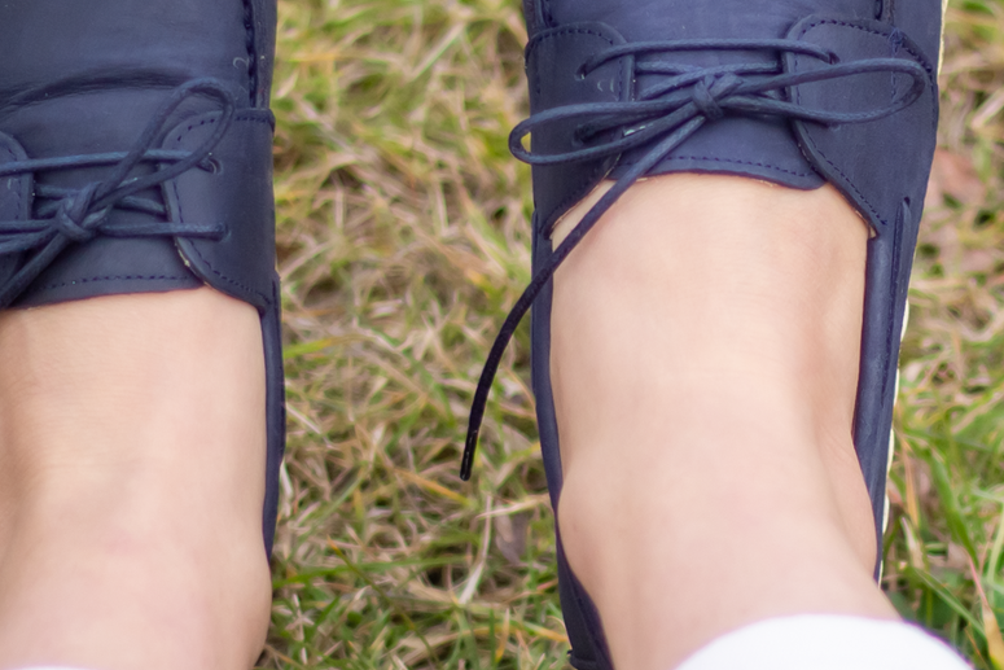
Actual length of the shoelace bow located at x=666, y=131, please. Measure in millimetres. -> 119
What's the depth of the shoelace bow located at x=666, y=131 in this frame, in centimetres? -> 45.5
